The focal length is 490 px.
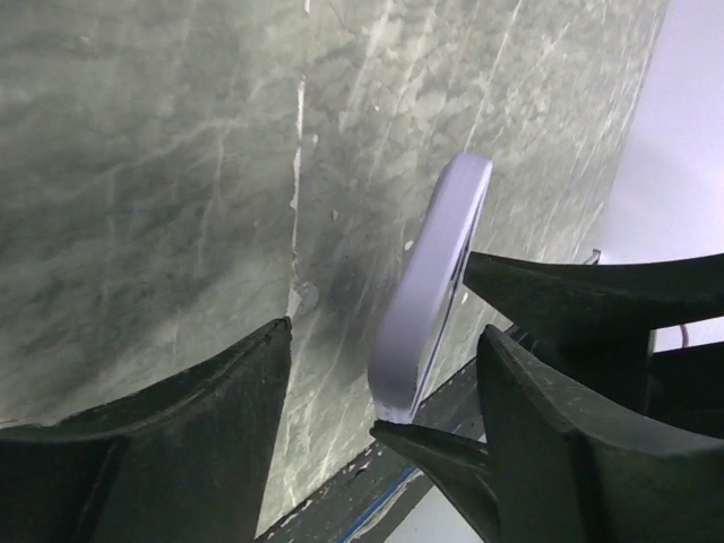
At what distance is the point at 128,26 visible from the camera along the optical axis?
0.123 meters

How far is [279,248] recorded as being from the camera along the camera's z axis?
0.188 m

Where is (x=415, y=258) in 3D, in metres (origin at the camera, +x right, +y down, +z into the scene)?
(0.014, -0.003, 0.123)

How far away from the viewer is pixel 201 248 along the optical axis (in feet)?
0.530

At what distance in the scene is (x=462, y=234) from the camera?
0.413 feet

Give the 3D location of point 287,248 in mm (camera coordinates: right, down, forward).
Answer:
(-28, -9, 191)

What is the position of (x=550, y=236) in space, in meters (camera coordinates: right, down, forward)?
(0.191, -0.035, 0.481)

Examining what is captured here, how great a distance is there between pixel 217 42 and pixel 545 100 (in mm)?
277

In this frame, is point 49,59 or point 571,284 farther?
point 571,284

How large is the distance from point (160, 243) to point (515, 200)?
0.283m

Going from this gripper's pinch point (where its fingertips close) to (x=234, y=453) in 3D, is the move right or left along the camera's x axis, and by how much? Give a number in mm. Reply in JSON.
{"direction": "left", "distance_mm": 33}

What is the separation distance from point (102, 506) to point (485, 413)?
95 mm

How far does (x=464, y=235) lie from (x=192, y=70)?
0.088 m

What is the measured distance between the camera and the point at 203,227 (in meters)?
0.159

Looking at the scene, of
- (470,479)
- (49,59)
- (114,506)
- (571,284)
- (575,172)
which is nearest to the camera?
(114,506)

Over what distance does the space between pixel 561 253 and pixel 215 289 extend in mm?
462

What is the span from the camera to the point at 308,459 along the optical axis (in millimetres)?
257

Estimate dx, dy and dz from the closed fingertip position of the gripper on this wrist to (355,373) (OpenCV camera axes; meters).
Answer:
(-0.009, 0.037, 0.117)

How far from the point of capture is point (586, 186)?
529 mm

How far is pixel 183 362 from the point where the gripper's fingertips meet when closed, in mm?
72

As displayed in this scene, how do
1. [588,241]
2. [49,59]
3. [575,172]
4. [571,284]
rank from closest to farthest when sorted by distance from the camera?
[49,59]
[571,284]
[575,172]
[588,241]

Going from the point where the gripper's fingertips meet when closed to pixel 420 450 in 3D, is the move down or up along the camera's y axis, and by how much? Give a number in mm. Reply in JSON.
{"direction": "down", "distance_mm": 43}

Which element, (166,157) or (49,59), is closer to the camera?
(49,59)

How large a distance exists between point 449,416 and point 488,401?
30.1 centimetres

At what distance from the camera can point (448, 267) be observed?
4.81 inches

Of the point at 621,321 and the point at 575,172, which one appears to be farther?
the point at 575,172

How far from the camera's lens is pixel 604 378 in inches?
7.82
